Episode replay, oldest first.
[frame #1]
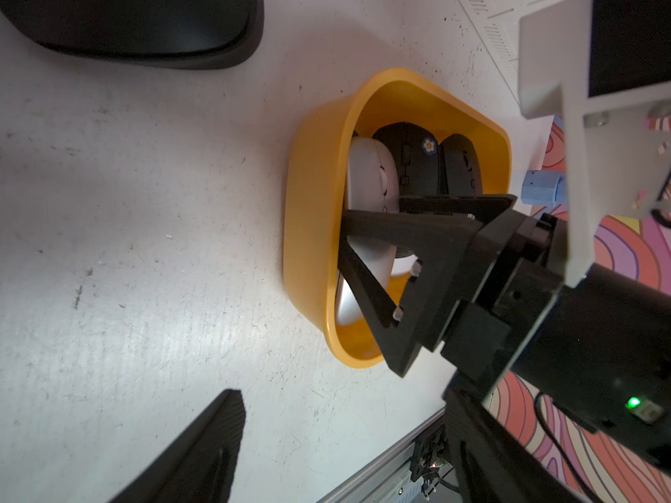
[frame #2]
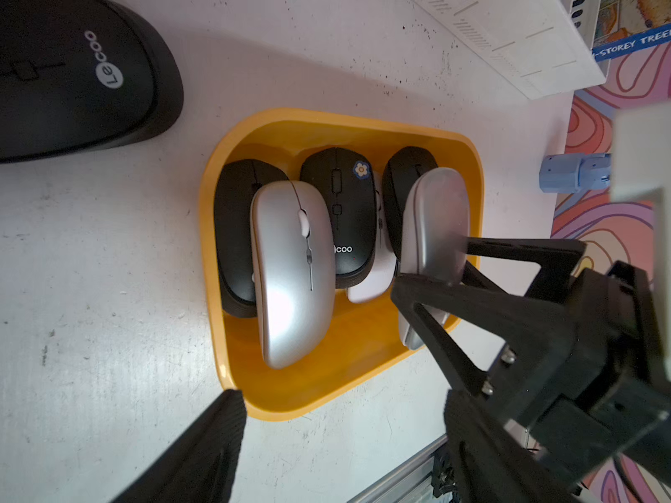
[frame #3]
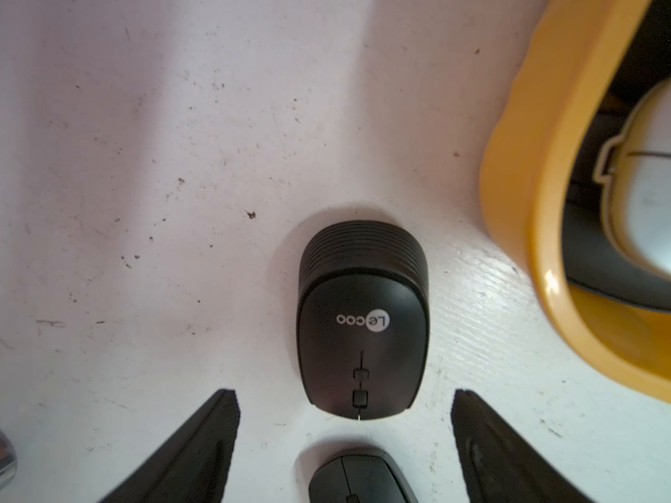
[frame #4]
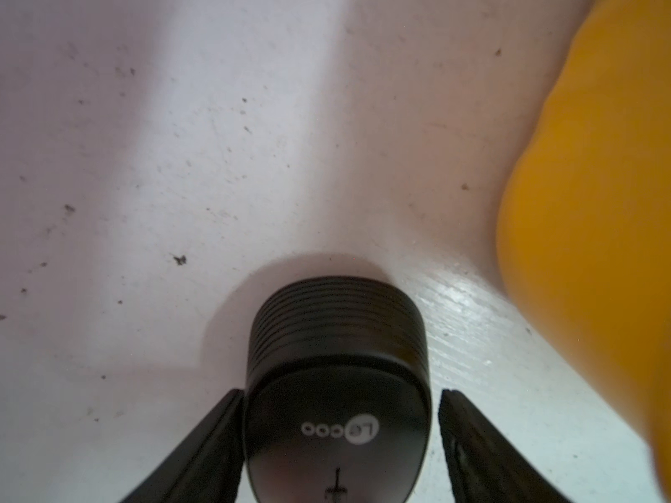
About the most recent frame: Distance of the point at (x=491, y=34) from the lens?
About 7.5 centimetres.
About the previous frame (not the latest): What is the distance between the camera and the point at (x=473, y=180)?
About 12.0 centimetres.
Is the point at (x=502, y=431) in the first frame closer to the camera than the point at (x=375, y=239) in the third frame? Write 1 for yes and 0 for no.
1
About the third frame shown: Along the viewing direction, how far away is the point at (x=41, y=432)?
About 18.8 centimetres.
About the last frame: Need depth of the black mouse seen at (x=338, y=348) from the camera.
About 7.5 centimetres.
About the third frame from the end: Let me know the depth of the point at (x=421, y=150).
About 22.0 centimetres.
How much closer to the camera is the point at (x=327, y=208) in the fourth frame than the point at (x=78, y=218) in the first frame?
3.4 centimetres.
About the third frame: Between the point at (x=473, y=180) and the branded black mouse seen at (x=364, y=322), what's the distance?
About 7.4 centimetres.
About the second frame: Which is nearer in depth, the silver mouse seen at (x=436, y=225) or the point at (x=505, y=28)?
The silver mouse seen at (x=436, y=225).
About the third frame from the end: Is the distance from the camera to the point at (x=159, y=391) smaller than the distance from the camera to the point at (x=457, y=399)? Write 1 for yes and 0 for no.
0
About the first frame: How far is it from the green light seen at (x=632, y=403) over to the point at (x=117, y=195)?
About 22.5 centimetres.
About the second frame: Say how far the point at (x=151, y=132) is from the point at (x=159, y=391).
About 14.8 centimetres.
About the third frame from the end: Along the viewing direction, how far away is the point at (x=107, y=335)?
About 16.5 centimetres.
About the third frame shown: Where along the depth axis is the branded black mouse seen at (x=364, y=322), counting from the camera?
About 11.2 centimetres.
